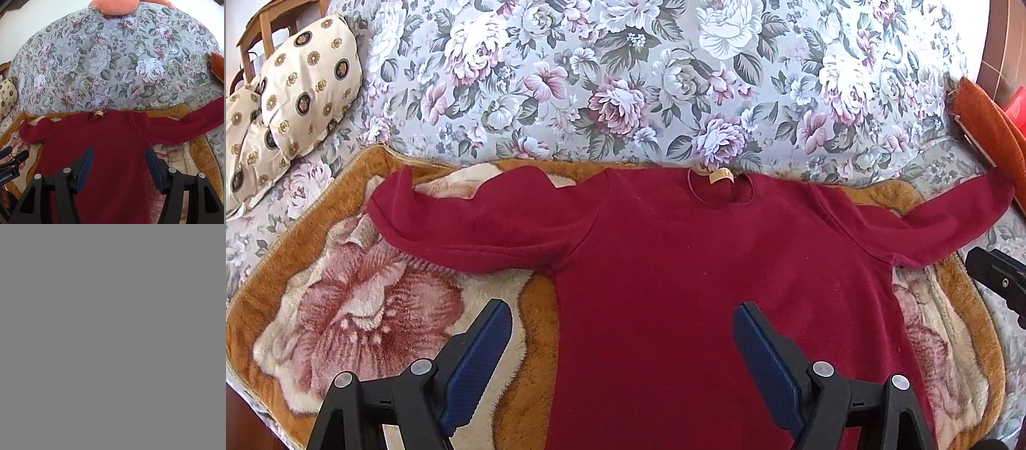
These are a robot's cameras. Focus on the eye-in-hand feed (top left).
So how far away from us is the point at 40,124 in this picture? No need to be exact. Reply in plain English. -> In this image, the depth of the point at 40,124 is roughly 40cm.
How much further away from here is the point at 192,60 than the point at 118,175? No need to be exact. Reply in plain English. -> Depth-wise, the point at 192,60 exceeds the point at 118,175 by 11cm.
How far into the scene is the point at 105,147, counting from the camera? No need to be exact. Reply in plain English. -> The camera is separated from the point at 105,147 by 30cm.
